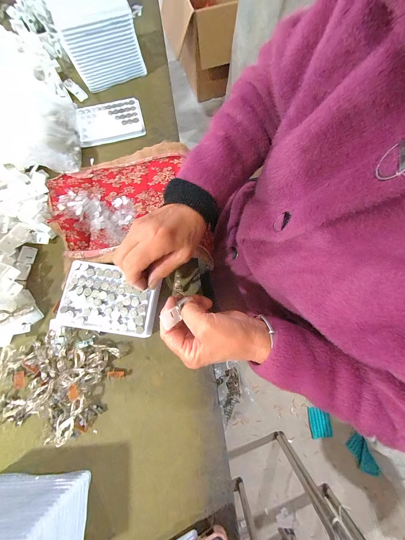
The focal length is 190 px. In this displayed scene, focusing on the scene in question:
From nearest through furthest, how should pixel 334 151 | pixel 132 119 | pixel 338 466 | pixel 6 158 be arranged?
1. pixel 334 151
2. pixel 132 119
3. pixel 6 158
4. pixel 338 466

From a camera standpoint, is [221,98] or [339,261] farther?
[221,98]

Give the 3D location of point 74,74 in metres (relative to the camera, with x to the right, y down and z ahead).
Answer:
(-0.291, -0.442, 0.431)

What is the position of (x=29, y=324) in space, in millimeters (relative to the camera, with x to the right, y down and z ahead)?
(-268, 85, 296)

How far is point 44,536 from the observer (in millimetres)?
193

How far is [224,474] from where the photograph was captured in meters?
0.257

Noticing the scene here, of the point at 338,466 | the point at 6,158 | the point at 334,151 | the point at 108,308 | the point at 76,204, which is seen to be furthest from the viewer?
the point at 338,466

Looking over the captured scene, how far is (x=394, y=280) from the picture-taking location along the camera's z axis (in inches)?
5.87

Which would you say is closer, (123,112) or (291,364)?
(291,364)

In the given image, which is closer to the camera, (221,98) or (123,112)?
(123,112)

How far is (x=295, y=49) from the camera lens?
0.673 feet

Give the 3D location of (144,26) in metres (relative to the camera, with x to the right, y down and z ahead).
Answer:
(-0.154, -0.644, 0.504)

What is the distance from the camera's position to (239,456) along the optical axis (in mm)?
870

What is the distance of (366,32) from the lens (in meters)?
0.149

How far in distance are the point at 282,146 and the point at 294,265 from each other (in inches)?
5.74

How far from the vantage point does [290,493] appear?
851mm

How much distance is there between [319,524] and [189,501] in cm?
120.6

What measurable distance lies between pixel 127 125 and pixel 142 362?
44.4 cm

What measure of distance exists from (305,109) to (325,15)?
0.071 metres

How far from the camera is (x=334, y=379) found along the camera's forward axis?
0.714ft

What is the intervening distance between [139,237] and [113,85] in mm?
438

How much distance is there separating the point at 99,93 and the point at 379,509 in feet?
6.017

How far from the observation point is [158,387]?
0.279 meters
